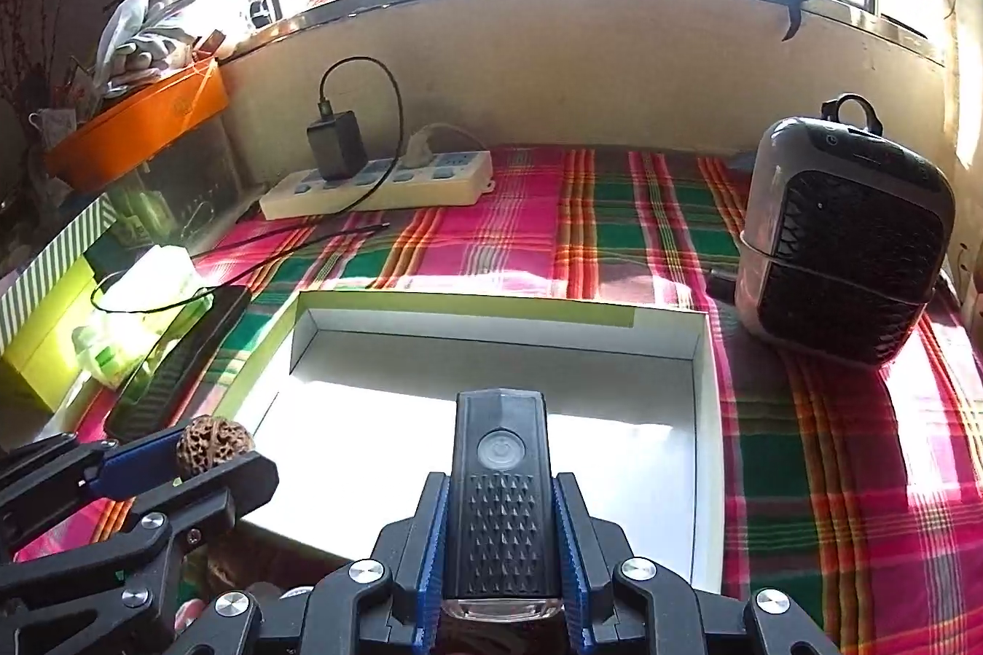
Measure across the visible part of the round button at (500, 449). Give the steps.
Actual span: about 1.3 cm
Endpoints: (477, 449), (525, 449)
Span in the image = 525 - 477 = 48 px
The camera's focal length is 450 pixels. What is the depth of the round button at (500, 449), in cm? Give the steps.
Distance from the camera = focal length * actual span / span in the image = 450 * 1.3 / 48 = 12.2 cm
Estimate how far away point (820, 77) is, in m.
0.304
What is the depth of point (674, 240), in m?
0.315
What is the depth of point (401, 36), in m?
0.387
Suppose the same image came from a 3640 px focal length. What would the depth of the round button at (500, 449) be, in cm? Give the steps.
Distance from the camera = focal length * actual span / span in the image = 3640 * 1.3 / 48 = 98.6 cm
